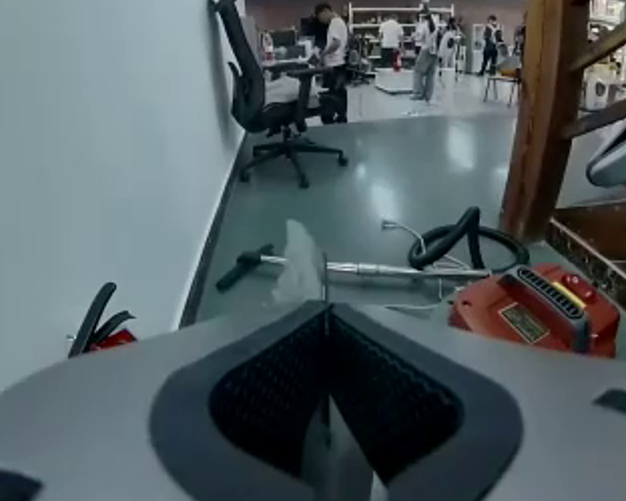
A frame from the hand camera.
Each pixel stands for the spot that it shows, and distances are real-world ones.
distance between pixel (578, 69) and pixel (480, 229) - 27.5 inches
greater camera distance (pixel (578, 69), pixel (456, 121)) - pixel (456, 121)
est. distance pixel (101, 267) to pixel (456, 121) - 114.0 inches
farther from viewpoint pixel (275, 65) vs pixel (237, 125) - pixel (237, 125)
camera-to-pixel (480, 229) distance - 45.0 inches
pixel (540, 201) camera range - 36.8 inches
